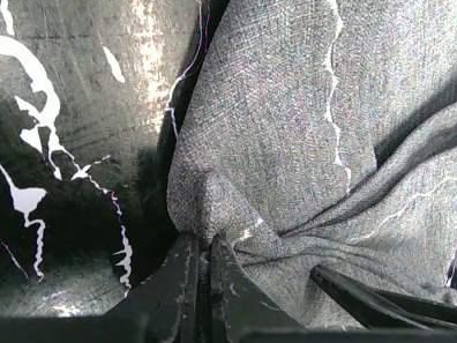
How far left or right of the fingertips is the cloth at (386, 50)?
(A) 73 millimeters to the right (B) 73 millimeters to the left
A
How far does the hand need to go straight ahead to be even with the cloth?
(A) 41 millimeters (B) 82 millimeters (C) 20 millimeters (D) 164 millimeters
B
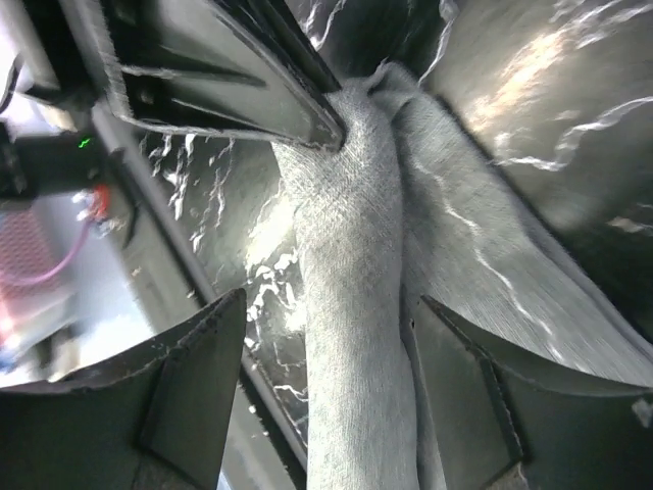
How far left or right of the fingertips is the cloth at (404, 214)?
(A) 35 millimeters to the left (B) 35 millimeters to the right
B
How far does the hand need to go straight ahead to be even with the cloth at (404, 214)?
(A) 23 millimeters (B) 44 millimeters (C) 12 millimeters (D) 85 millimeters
B
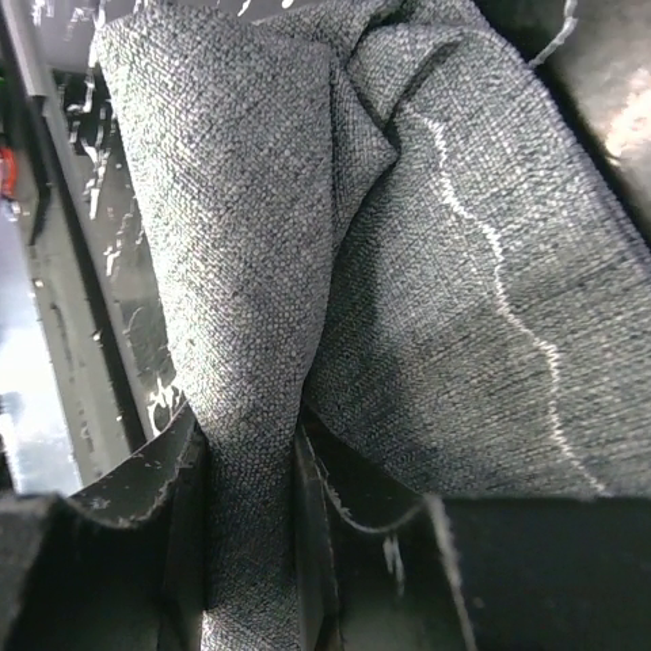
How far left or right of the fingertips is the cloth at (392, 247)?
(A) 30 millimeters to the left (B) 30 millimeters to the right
B
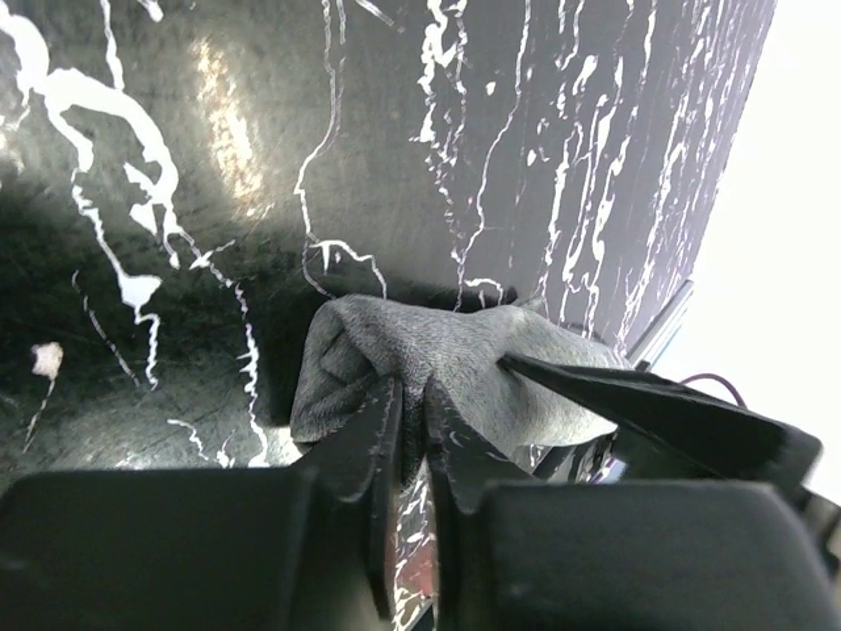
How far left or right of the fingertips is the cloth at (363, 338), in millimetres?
15 millimeters to the left
